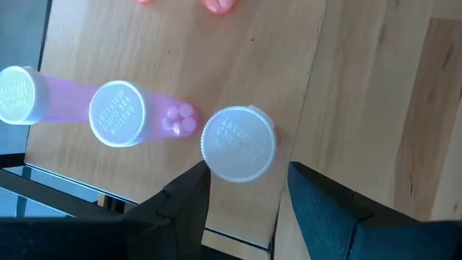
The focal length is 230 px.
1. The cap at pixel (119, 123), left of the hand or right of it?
It's left for the cap at pixel (119, 123).
